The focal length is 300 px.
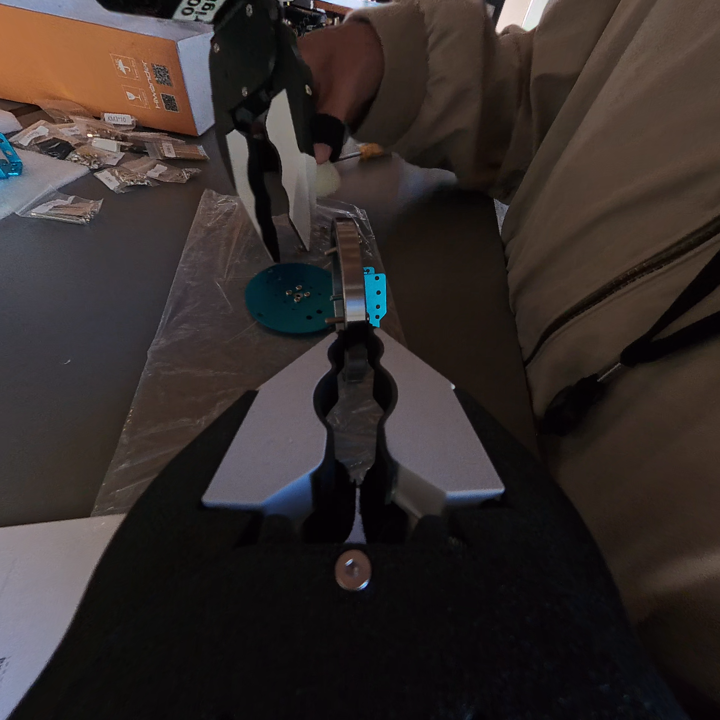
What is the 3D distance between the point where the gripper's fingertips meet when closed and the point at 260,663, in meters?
0.13

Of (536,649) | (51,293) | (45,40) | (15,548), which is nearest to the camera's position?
(536,649)

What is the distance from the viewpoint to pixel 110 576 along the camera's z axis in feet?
0.17

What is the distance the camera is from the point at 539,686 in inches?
1.53

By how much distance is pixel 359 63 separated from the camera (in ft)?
0.81

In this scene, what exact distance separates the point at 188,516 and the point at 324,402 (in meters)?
0.05

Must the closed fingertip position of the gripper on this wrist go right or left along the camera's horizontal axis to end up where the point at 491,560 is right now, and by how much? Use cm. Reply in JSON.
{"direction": "right", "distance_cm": 2.2}

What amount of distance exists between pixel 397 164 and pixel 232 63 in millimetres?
278

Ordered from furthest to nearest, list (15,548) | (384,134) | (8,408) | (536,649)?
(384,134) → (8,408) → (15,548) → (536,649)

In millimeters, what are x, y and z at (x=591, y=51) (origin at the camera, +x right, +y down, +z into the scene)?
(179, -237, 233)

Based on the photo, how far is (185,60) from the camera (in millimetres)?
337

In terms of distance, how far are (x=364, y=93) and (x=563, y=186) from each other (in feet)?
0.60

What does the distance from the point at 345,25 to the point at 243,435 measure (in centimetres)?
33.3

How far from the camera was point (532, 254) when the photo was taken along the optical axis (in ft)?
0.77

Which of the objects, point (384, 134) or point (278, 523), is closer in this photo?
point (278, 523)

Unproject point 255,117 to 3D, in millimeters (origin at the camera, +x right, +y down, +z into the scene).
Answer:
(-82, -189, 236)

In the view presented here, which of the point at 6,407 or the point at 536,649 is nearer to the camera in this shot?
the point at 536,649

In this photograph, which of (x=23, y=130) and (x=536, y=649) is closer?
(x=536, y=649)

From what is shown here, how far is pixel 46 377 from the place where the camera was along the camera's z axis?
0.17 metres

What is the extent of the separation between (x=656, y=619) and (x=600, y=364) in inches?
4.38

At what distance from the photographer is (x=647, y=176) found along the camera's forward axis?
0.15 m

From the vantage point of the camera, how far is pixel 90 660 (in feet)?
0.14

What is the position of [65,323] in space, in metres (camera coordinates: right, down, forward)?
(-0.193, -0.024, 0.197)

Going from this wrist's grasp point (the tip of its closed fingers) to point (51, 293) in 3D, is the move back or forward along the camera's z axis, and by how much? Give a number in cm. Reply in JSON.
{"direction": "forward", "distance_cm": 5.7}

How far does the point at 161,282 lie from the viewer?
0.23 metres

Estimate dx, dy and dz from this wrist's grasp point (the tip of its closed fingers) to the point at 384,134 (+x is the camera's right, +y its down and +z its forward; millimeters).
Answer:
(25, -211, 150)

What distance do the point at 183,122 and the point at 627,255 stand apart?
1.572 ft
